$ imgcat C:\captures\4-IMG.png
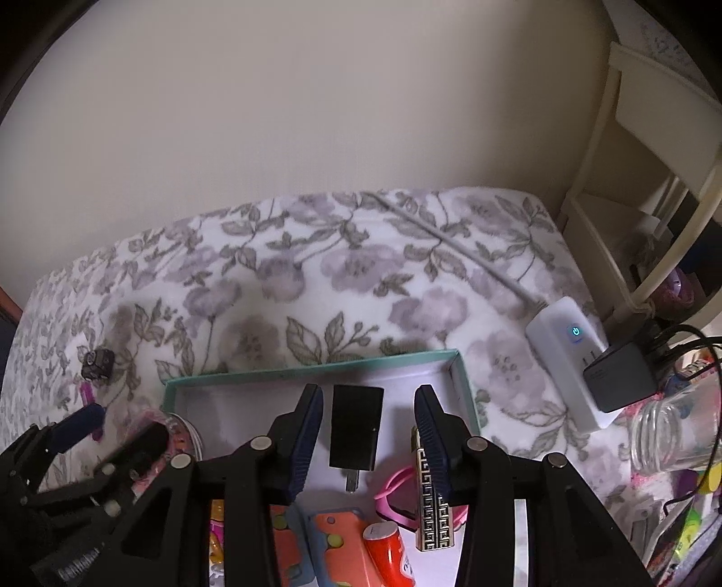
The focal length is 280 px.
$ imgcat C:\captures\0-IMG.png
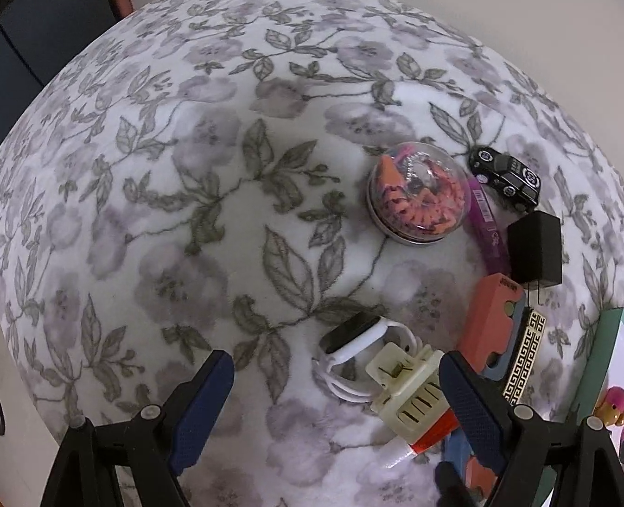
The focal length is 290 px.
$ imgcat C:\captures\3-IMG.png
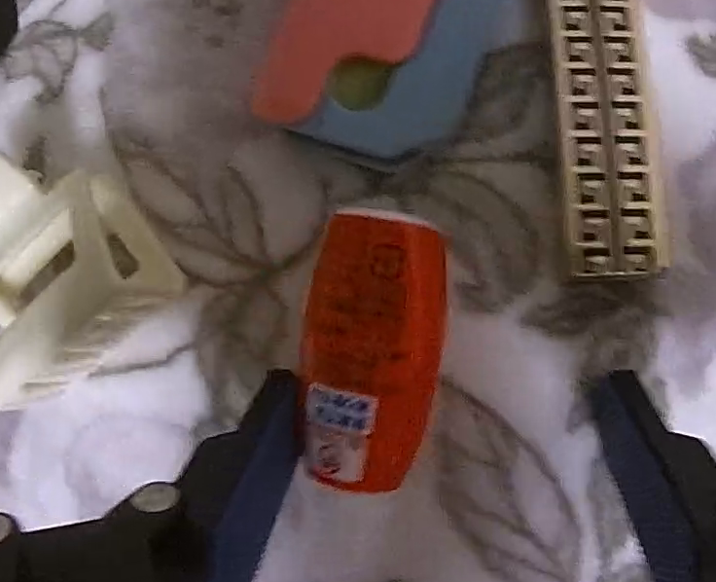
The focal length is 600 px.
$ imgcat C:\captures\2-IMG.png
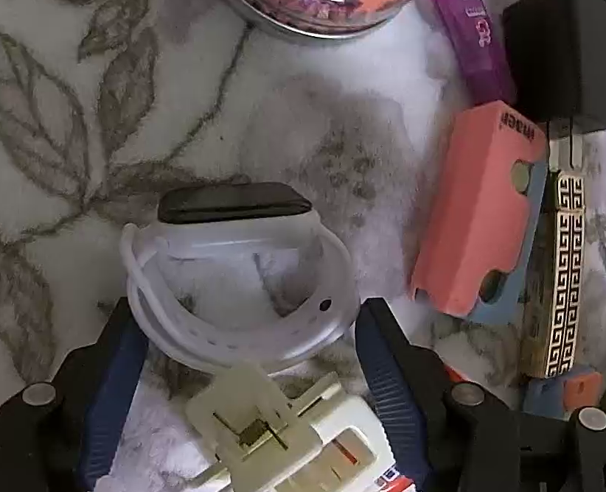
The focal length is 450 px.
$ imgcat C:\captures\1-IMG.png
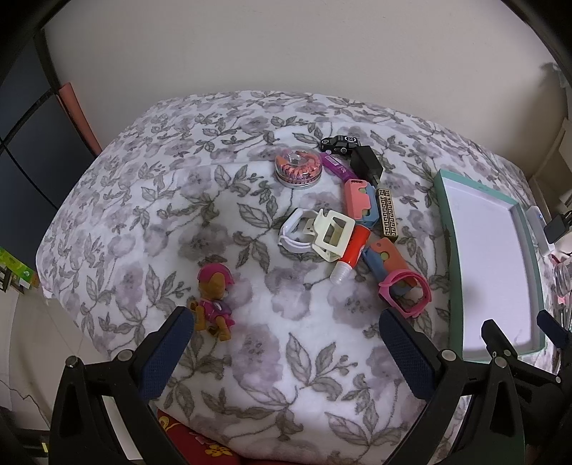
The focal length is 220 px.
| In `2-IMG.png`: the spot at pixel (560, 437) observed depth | 7cm |
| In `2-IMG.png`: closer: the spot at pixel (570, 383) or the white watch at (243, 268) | the white watch at (243, 268) |
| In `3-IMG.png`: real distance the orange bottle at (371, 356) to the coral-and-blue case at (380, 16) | 7cm |
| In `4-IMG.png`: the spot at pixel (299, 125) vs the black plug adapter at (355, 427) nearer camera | the black plug adapter at (355, 427) |
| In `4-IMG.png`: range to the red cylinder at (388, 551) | 12cm |
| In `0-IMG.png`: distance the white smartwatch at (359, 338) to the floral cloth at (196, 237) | 13cm |
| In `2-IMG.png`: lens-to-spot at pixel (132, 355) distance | 10cm |
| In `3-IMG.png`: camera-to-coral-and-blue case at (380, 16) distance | 11cm |
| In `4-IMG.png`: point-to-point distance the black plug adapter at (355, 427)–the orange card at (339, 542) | 8cm |
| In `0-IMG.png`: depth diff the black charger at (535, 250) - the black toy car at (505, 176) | -3cm |
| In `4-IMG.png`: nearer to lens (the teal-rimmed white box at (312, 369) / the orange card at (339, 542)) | the orange card |
